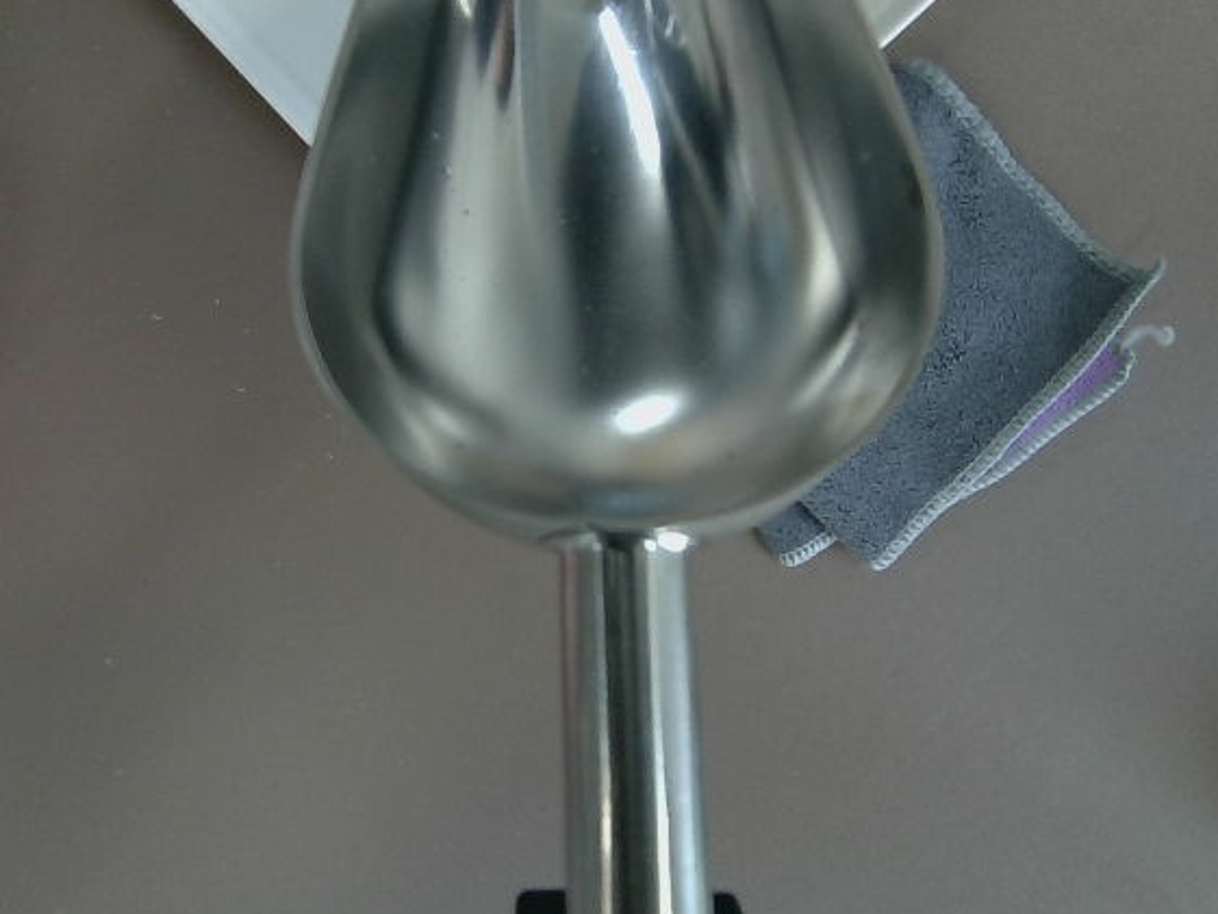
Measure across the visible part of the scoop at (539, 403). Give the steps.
Actual size ≈ 8.6 cm
Opposite edges: (344, 403), (891, 403)
Size in pixels = 891 - 344 = 547 px
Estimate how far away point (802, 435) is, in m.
0.142
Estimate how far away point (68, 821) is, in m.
0.367
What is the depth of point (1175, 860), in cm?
37.1
